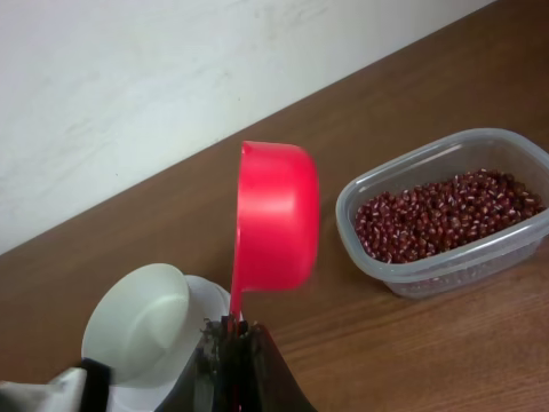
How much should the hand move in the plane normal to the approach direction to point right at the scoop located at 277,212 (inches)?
It's 0.3 in right and 1.3 in up.
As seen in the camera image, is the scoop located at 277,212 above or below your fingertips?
In the camera image, the scoop located at 277,212 is above the fingertips.
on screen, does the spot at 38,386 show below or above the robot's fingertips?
The spot at 38,386 appears below the robot's fingertips in the camera image.
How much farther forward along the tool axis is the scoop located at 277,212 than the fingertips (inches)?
0.4 in in the pointing direction.
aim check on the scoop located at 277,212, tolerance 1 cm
no
